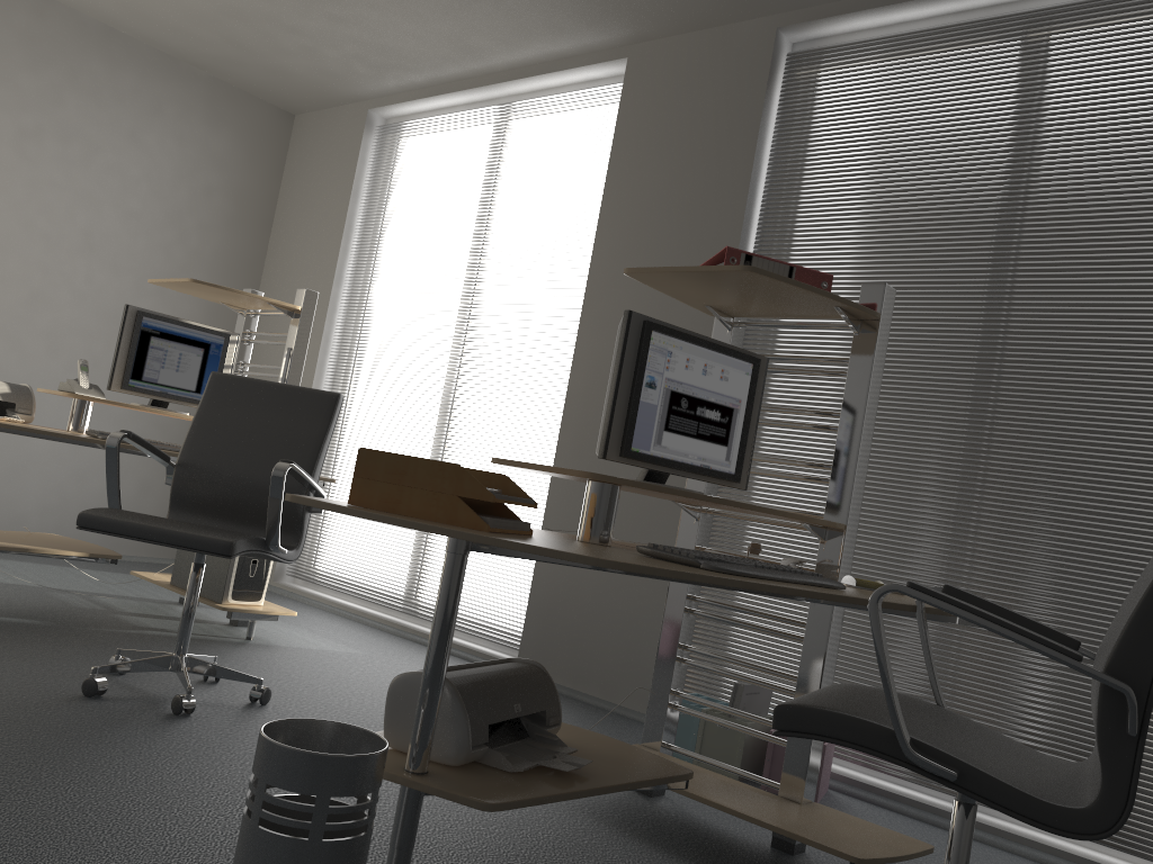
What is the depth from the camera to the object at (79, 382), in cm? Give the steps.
Edge pixels: (57, 389), (103, 390)
True span across the view ≈ 19.0 cm
Span in pixels = √((103 − 57)² + (390 − 389)²) = 46 px
Focal length ≈ 1000 px
Depth = focal length × true span / span in pixels = 1000 × 19.0 / 46 = 413.0 cm
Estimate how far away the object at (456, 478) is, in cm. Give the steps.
Edge pixels: (354, 468), (534, 500)
True span across the view ≈ 37.1 cm
Span in pixels = √((534 − 354)² + (500 − 468)²) = 183 px
Depth = focal length × true span / span in pixels = 1000 × 37.1 / 183 = 202.7 cm
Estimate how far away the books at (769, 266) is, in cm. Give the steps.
Edge pixels: (712, 256), (832, 281)
True span across the view ≈ 34.1 cm
Span in pixels = √((832 − 712)² + (281 − 256)²) = 123 px
Depth = focal length × true span / span in pixels = 1000 × 34.1 / 123 = 277.2 cm
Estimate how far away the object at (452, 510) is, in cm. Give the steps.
Edge pixels: (351, 492), (529, 524)
True span across the view ≈ 36.8 cm
Span in pixels = √((529 − 351)² + (524 − 492)²) = 181 px
Depth = focal length × true span / span in pixels = 1000 × 36.8 / 181 = 203.3 cm
